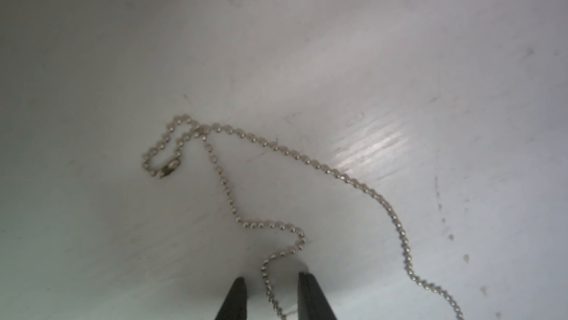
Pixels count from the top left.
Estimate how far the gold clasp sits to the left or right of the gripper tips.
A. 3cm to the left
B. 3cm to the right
A
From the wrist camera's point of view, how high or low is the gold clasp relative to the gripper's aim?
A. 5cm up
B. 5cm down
A
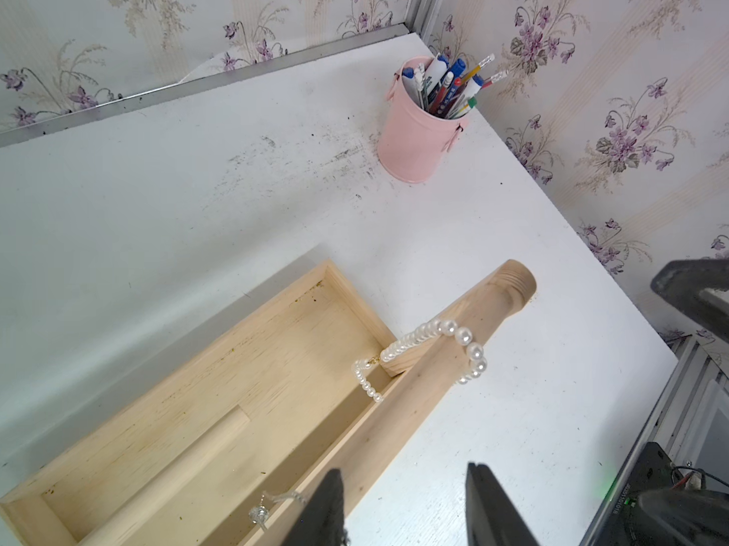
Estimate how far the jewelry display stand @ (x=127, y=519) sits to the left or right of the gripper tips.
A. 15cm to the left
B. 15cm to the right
A
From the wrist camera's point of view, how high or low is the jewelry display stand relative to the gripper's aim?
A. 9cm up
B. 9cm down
B
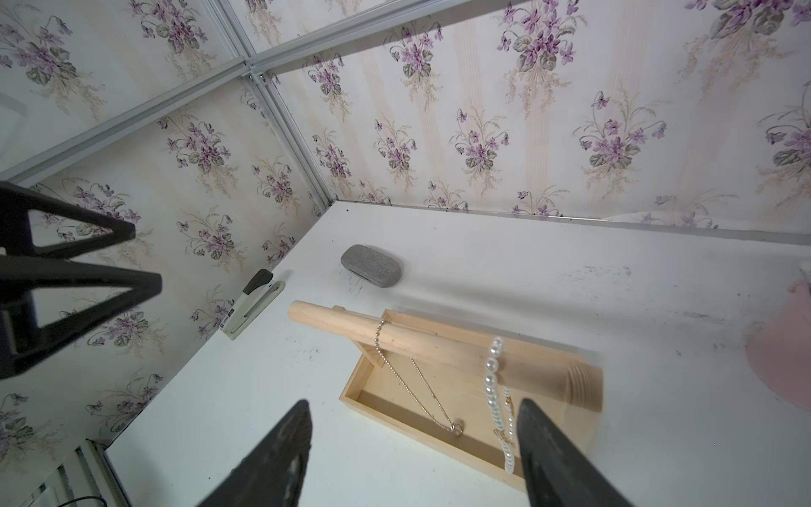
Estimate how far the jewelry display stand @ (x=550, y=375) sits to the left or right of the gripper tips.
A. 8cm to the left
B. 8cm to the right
B
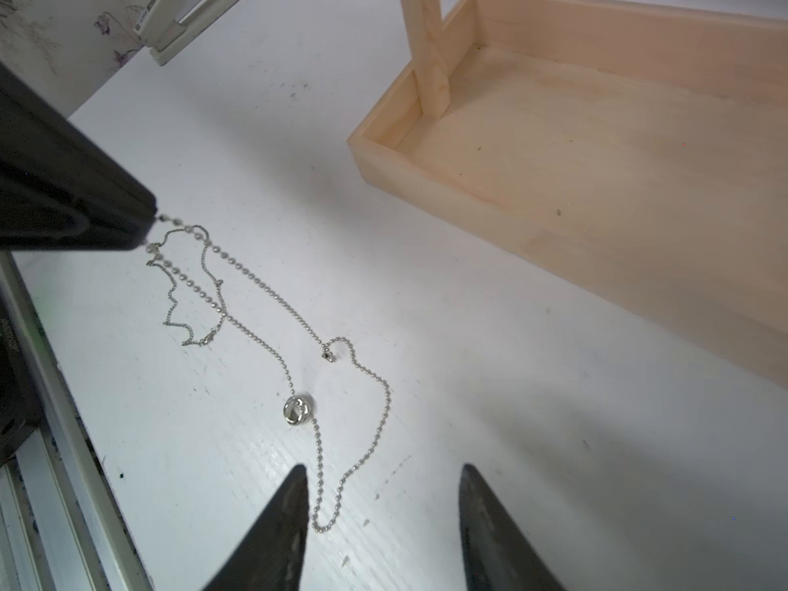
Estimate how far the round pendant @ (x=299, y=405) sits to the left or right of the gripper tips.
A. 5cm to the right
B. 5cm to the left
B
